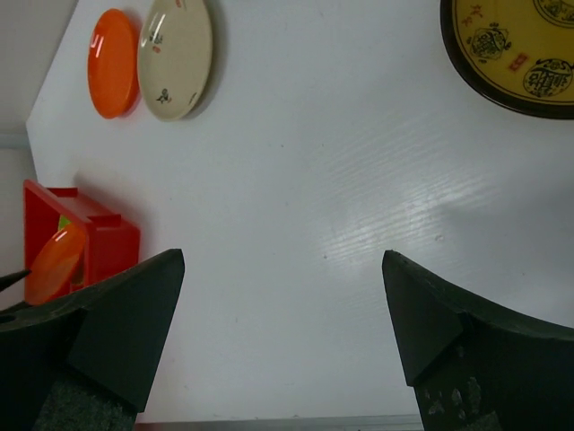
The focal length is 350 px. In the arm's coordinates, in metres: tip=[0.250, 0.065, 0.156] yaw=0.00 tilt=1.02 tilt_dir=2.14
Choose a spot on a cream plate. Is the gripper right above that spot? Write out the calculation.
Cream plate: at (176, 39)
Spot straight below the gripper: (417, 229)
Error right in the image ≈ -0.292 m
Error up in the image ≈ 0.206 m
Image right, in the arm's axes = (cos(yaw), sin(yaw)) = (cos(0.00), sin(0.00)) = (1.000, 0.000)
Image up, in the arm's axes = (-sin(yaw), cos(yaw)) = (0.000, 1.000)
Move = error right · image right + error up · image up = -0.292 · (1.000, 0.000) + 0.206 · (0.000, 1.000) = (-0.292, 0.206) m
Target = tip + move = (0.250, 0.065) + (-0.292, 0.206) = (-0.042, 0.271) m
Distance to move = √((-0.292)² + 0.206²) = 0.357 m
Lined up (within 0.02 m)? 0.357 ≥ 0.02, so no
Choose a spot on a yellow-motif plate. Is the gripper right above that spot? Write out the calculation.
Yellow-motif plate: at (508, 47)
Spot straight below the gripper: (417, 229)
Error right in the image ≈ 0.055 m
Error up in the image ≈ 0.113 m
Image right, in the arm's axes = (cos(yaw), sin(yaw)) = (cos(0.00), sin(0.00)) = (1.000, 0.000)
Image up, in the arm's axes = (-sin(yaw), cos(yaw)) = (0.000, 1.000)
Move = error right · image right + error up · image up = 0.055 · (1.000, 0.000) + 0.113 · (0.000, 1.000) = (0.055, 0.113) m
Target = tip + move = (0.250, 0.065) + (0.055, 0.113) = (0.305, 0.178) m
Distance to move = √(0.055² + 0.113²) = 0.126 m
Lined up (within 0.02 m)? 0.126 ≥ 0.02, so no
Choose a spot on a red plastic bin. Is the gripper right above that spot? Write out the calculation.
Red plastic bin: at (112, 238)
Spot straight below the gripper: (417, 229)
Error right in the image ≈ -0.400 m
Error up in the image ≈ -0.040 m
Image right, in the arm's axes = (cos(yaw), sin(yaw)) = (cos(0.00), sin(0.00)) = (1.000, 0.000)
Image up, in the arm's axes = (-sin(yaw), cos(yaw)) = (0.000, 1.000)
Move = error right · image right + error up · image up = -0.400 · (1.000, 0.000) + (-0.040) · (0.000, 1.000) = (-0.400, -0.040) m
Target = tip + move = (0.250, 0.065) + (-0.400, -0.040) = (-0.150, 0.025) m
Distance to move = √((-0.400)² + (-0.040)²) = 0.402 m
Lined up (within 0.02 m)? 0.402 ≥ 0.02, so no
